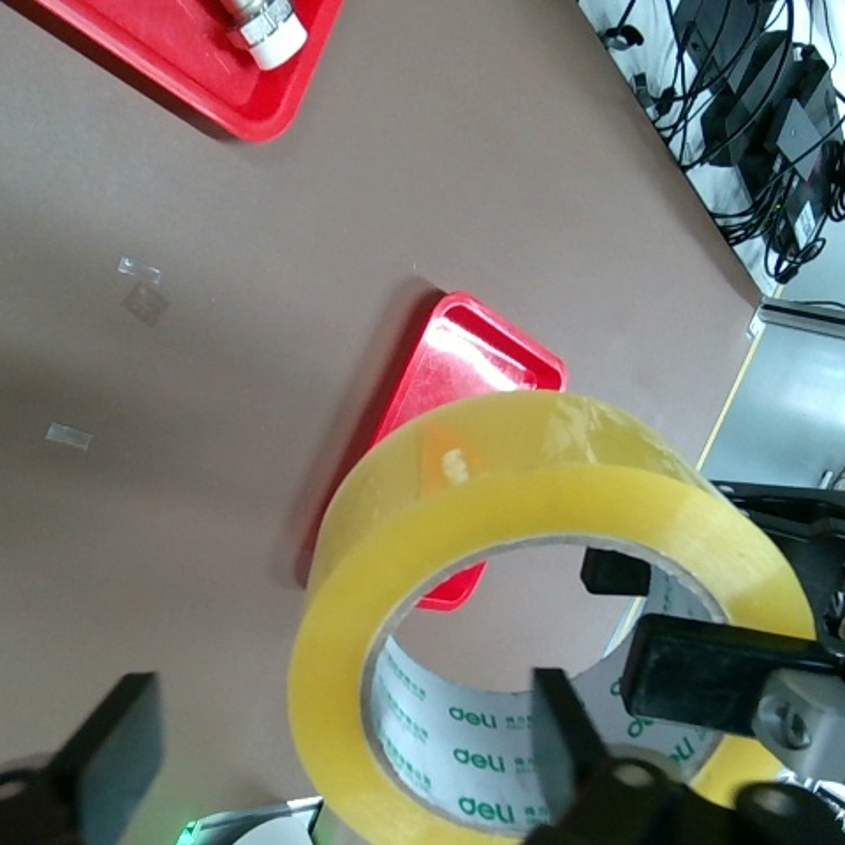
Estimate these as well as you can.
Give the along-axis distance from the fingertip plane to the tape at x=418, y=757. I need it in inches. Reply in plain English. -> Only counting the approach direction, the tape at x=418, y=757 is forward of the fingertip plane by 1.8 in.
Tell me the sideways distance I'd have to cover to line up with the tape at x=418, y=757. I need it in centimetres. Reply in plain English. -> The lateral move that lines the hand up with the tape at x=418, y=757 is 1.9 cm to the right.
